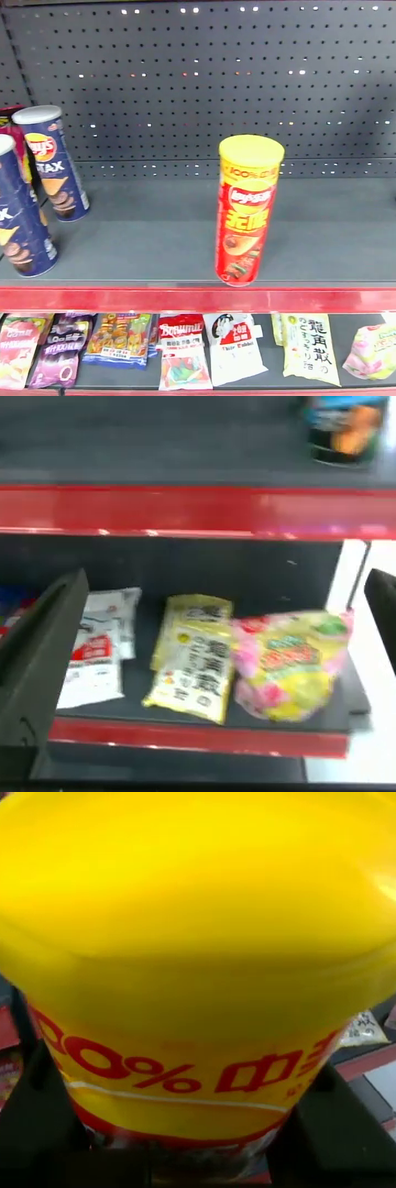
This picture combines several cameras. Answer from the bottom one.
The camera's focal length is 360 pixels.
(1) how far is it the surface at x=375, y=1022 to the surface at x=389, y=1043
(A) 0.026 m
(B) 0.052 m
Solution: B
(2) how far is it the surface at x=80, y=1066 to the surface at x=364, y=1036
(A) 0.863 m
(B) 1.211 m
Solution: A
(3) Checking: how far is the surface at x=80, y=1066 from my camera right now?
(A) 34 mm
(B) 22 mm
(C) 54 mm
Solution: C
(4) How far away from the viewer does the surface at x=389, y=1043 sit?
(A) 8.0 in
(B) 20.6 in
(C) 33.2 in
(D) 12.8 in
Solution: C
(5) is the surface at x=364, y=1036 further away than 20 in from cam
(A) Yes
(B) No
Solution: A
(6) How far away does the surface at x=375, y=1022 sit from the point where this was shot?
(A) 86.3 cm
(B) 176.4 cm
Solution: A
